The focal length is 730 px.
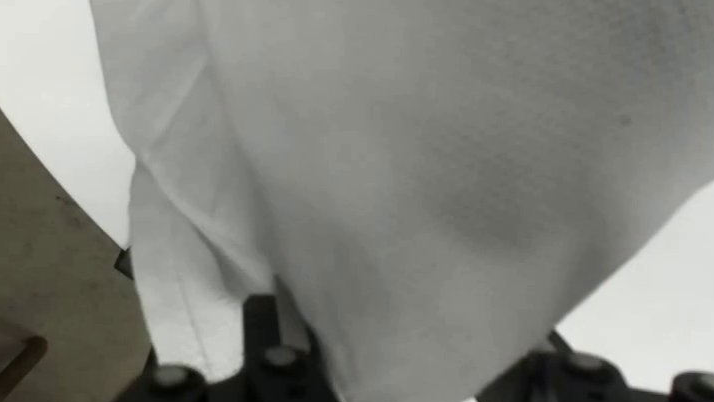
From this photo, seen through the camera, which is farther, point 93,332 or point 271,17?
point 93,332

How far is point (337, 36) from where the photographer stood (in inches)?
5.08

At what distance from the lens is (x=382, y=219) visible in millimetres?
129

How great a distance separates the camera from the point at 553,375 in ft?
0.43

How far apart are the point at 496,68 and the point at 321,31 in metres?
0.03

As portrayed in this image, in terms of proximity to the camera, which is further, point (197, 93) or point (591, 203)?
point (197, 93)

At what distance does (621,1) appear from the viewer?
0.11m

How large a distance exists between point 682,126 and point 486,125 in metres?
0.03

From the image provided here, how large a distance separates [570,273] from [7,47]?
36.6 cm

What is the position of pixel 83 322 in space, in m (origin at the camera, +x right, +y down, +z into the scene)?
(-0.600, 0.267, 1.539)

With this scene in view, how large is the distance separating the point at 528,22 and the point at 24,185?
1427 millimetres

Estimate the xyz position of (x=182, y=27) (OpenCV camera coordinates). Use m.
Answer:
(-0.046, -0.046, 0.193)

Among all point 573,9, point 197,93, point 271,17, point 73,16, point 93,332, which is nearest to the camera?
point 573,9

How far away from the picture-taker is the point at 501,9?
0.374ft

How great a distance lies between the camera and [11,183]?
4.489 ft

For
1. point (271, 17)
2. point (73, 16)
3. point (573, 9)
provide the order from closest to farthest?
point (573, 9) < point (271, 17) < point (73, 16)

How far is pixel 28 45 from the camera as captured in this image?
0.39 m

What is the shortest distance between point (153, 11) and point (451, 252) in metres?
0.12

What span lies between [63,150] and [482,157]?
365 millimetres

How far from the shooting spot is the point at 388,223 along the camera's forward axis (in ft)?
0.42

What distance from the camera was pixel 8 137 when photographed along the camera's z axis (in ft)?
4.33

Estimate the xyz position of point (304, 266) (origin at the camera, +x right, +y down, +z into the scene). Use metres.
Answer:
(-0.010, 0.013, 0.142)

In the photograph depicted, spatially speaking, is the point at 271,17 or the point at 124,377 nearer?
the point at 271,17
